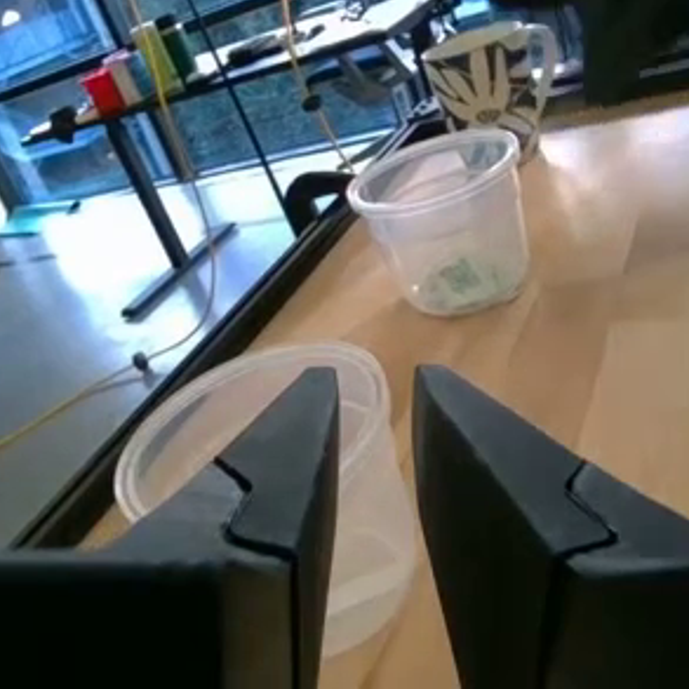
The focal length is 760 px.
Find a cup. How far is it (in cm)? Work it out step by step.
Position in the image: (492, 90)
Edge pixels: (427, 69), (548, 97)
Span in the image = √((548 − 427)² + (97 − 69)²) = 124 px
True span ≈ 10.4 cm
Distance from the camera = focal length × true span ÷ span in the image = 760 × 10.4 ÷ 124 = 63.7 cm
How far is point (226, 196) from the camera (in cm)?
375.6
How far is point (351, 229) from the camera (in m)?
0.653
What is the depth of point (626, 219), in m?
0.494
